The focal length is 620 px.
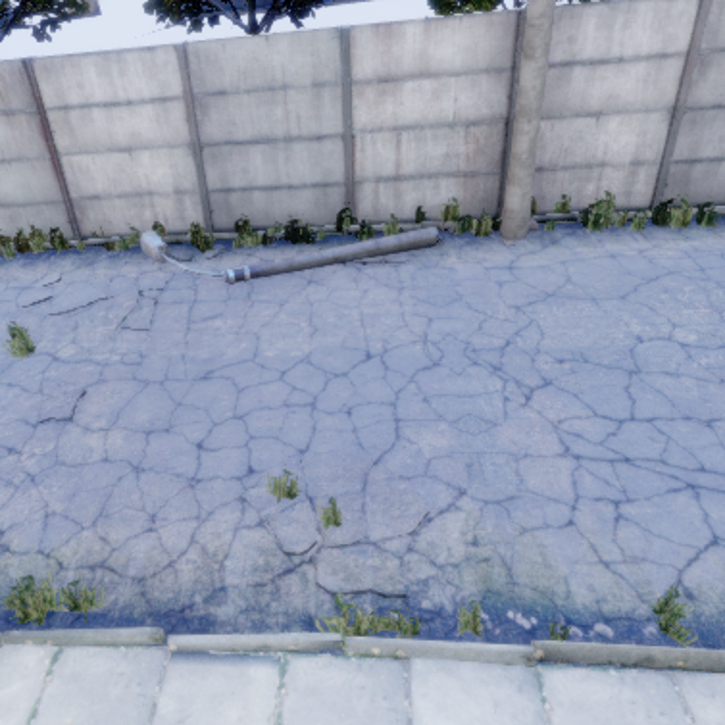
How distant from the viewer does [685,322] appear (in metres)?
9.55

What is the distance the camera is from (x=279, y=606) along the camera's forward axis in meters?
5.58

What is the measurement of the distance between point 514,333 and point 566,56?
5524 millimetres

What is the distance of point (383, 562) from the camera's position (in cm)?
601

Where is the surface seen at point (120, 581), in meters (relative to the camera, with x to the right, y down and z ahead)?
(-2.37, 2.12, 5.73)

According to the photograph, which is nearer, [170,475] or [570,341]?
[170,475]

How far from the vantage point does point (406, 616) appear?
219 inches

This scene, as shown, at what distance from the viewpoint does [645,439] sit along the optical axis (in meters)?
7.48

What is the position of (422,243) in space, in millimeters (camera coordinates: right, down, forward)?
(1027, -2238, 11714)

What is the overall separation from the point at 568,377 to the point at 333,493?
11.8ft

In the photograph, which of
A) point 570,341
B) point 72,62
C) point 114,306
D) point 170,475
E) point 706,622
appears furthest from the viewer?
point 72,62

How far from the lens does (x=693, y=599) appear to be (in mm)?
5804

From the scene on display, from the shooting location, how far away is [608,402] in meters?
8.03

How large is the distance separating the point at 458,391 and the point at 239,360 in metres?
3.11

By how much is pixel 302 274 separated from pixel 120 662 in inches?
294

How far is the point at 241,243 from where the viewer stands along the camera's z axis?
12.2 meters

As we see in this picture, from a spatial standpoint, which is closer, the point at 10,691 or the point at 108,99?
the point at 10,691

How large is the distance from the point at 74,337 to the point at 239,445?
411cm

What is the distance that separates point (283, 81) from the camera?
1133cm

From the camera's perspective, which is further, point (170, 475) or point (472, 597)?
point (170, 475)

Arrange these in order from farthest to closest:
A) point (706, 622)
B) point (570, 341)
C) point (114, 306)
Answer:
point (114, 306) → point (570, 341) → point (706, 622)

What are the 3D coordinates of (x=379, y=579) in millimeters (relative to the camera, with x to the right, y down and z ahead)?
(117, 1991, 5807)

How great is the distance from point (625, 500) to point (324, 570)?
124 inches
